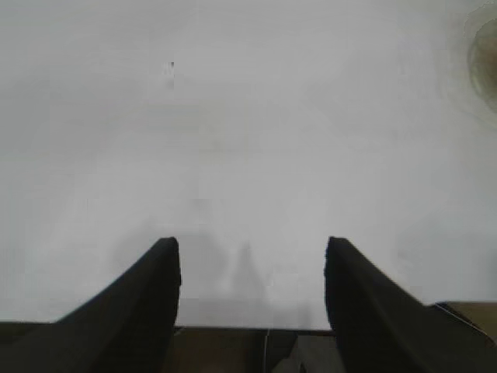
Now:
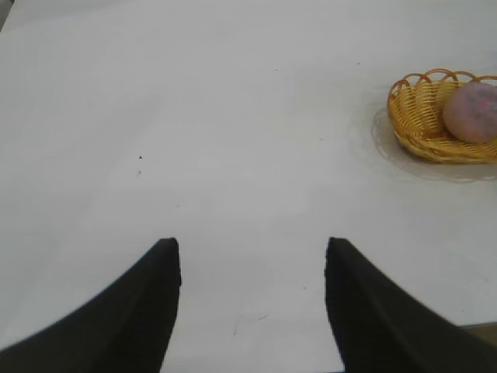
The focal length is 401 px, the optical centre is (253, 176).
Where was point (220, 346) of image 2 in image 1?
[253, 297]
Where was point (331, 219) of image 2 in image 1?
[394, 169]
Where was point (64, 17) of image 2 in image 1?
out of view
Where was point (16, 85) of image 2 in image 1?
out of view
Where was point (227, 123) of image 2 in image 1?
[284, 22]
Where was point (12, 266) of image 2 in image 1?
[37, 184]
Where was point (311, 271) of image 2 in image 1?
[359, 229]
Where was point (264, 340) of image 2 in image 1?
[298, 297]
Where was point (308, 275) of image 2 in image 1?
[355, 233]
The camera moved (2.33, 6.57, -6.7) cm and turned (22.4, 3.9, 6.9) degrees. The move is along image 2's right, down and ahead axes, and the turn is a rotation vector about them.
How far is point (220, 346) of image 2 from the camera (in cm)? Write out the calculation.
Match in image 1: (253, 297)
Lens distortion: small
Without the rotation = (253, 297) rotated by (-22.4, -3.9, -6.9) degrees = (251, 504)
Disparity in y = 504 - 346 = 158 px
Pixels from centre = 504 - 176 = 328 px
Depth = (focal length * move down - pixels from centre * move ahead) / disparity = (401 * 6.57 - 328 * (-6.7)) / 158 = (2634.57 - (-2197.6)) / 158 = 4832.17 / 158 = 30.6 cm
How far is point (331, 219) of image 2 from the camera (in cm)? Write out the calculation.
Match in image 1: (394, 169)
Lens distortion: small
Without the rotation = (394, 169) rotated by (-22.4, -3.9, -6.9) degrees = (380, 314)
Disparity in y = 314 - 219 = 95 px
Pixels from centre = 314 - 176 = 138 px
Depth = (focal length * move down - pixels from centre * move ahead) / disparity = (401 * 6.57 - 138 * (-6.7)) / 95 = (2634.57 - (-924.6)) / 95 = 3559.17 / 95 = 37.5 cm
